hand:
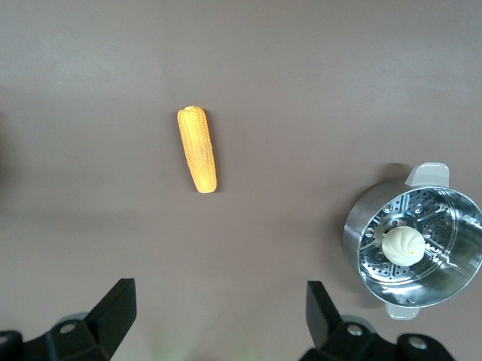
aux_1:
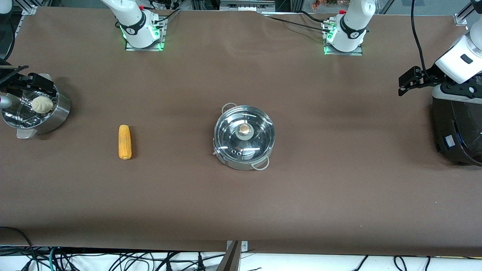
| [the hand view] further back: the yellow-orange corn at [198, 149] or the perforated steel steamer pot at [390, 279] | the perforated steel steamer pot |
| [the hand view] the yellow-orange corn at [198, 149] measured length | 156 millimetres |
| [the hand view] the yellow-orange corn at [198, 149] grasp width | 48 millimetres |
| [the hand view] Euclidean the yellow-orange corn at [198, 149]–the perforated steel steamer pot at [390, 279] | 484 millimetres |
